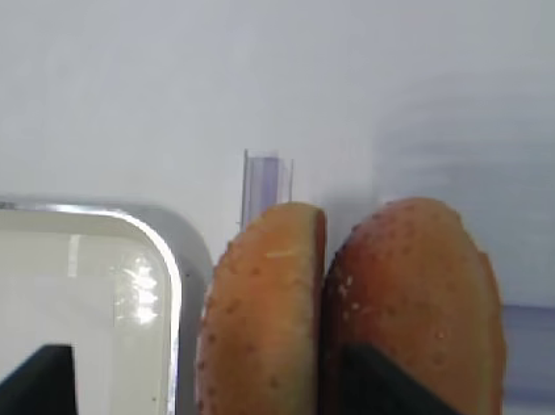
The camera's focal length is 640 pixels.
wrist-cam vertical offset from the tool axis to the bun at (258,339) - Up: 2 mm
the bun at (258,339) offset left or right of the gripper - Right: 11 mm
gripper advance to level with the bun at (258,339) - 14 mm
